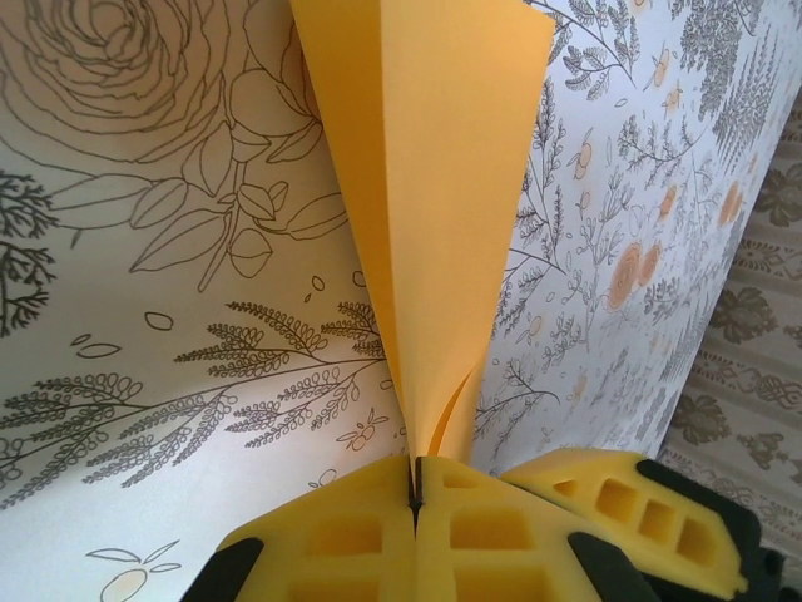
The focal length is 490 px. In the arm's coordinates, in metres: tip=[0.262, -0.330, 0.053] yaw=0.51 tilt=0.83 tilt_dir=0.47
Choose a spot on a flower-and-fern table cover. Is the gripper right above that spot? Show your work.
Flower-and-fern table cover: at (196, 379)
Where the gripper would land: (295, 398)
Gap right in the picture ≈ -0.020 m
Gap up in the picture ≈ 0.017 m
Picture right, in the arm's axes = (cos(yaw), sin(yaw)) = (cos(0.51), sin(0.51)) = (0.873, 0.488)
Picture up, in the arm's axes = (-sin(yaw), cos(yaw)) = (-0.488, 0.873)
Move = gap right × picture right + gap up × picture up = -0.020 × (0.873, 0.488) + 0.017 × (-0.488, 0.873) = (-0.026, 0.005) m
Goal = tip + move = (0.262, -0.330) + (-0.026, 0.005) = (0.236, -0.325) m
Length of the move = √((-0.026)² + 0.005²) = 0.026 m
Lined up (within 0.02 m)? 0.026 ≥ 0.02, so no
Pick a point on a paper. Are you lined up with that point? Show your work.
Paper: at (427, 87)
Where the gripper would land: (295, 398)
Gap right in the picture ≈ 0.031 m
Gap up in the picture ≈ 0.066 m
Picture right, in the arm's axes = (cos(yaw), sin(yaw)) = (cos(0.51), sin(0.51)) = (0.873, 0.488)
Picture up, in the arm's axes = (-sin(yaw), cos(yaw)) = (-0.488, 0.873)
Move = gap right × picture right + gap up × picture up = 0.031 × (0.873, 0.488) + 0.066 × (-0.488, 0.873) = (-0.005, 0.073) m
Goal = tip + move = (0.262, -0.330) + (-0.005, 0.073) = (0.257, -0.257) m
Length of the move = √((-0.005)² + 0.073²) = 0.073 m
Lined up (within 0.02 m)? 0.073 ≥ 0.02, so no
